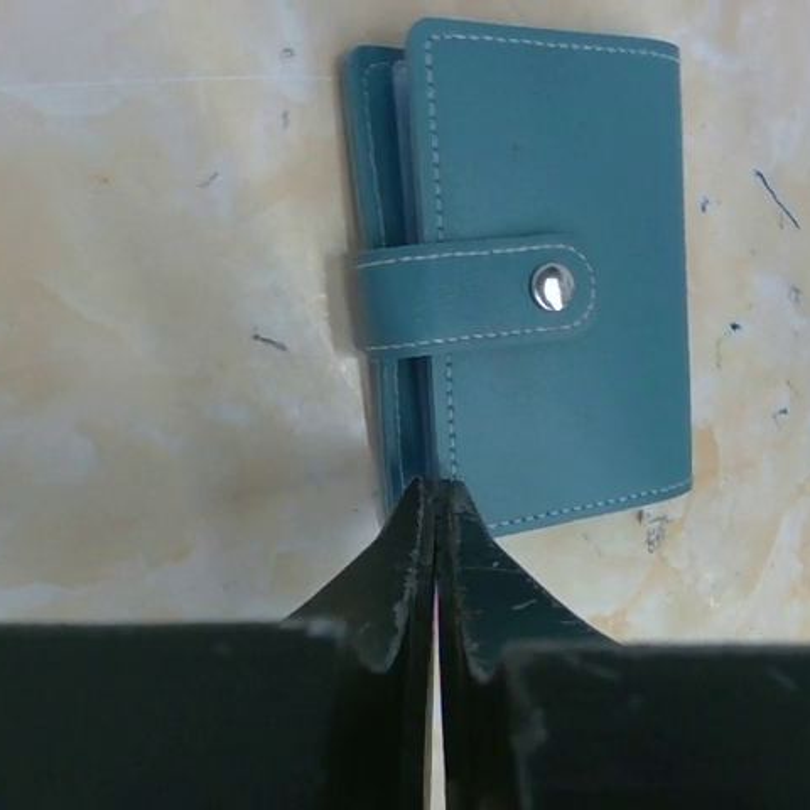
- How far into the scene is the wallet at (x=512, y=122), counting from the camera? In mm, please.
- Approximately 145 millimetres.
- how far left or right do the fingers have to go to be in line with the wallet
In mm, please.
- My estimate is 15 millimetres to the right.
